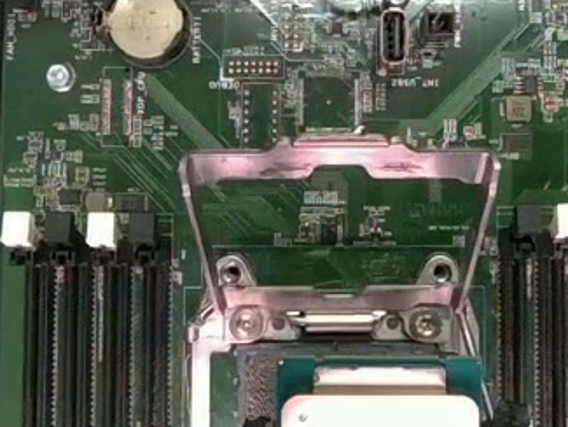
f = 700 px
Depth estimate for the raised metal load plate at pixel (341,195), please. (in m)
0.187m
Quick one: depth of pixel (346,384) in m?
0.154m
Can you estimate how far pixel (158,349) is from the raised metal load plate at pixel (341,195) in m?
0.063m
